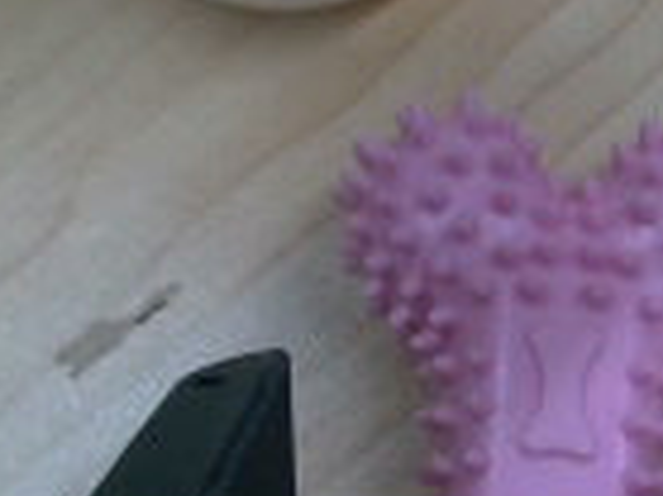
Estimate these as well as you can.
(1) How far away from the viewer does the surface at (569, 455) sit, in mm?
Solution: About 111 millimeters
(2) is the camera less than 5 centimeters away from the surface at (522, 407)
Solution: No
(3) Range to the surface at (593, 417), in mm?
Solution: About 112 millimeters
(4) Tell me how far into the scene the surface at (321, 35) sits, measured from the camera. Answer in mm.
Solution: About 165 millimeters
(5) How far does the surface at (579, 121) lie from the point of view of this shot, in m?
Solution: About 0.155 meters
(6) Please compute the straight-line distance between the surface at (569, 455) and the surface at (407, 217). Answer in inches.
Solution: About 1.4 inches
